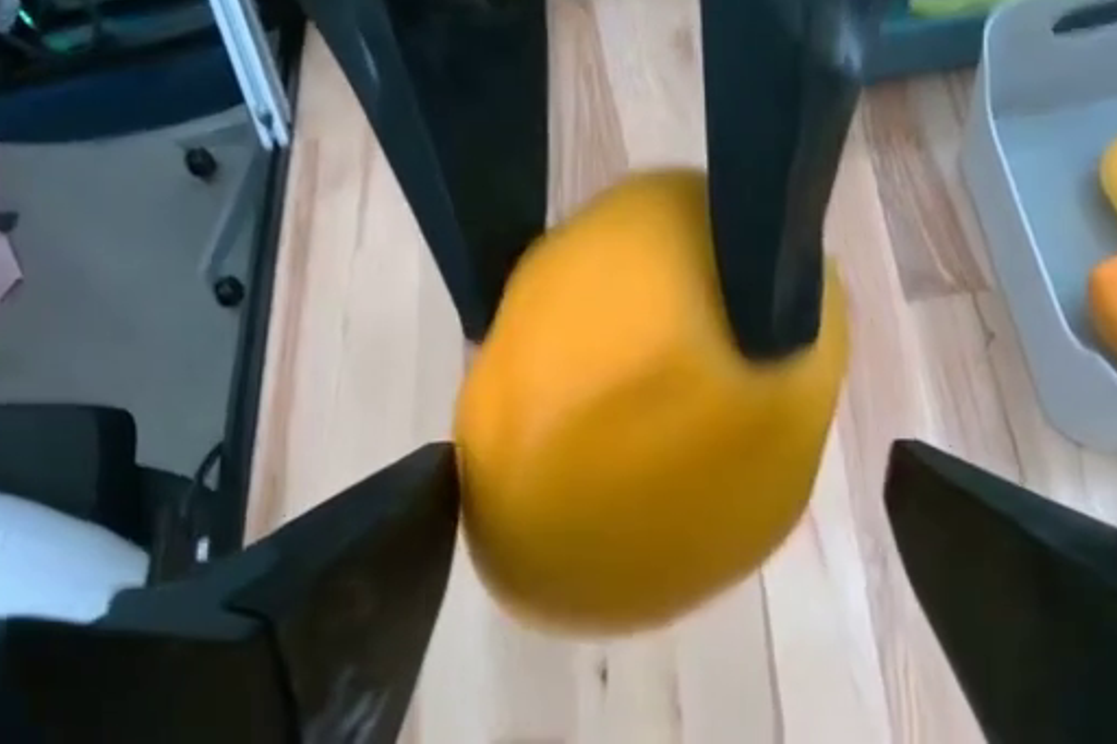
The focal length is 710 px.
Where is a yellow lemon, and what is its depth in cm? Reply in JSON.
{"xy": [640, 439], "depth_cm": 8.7}
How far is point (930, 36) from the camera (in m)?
0.360
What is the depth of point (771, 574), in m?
0.323
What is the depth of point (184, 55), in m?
0.602
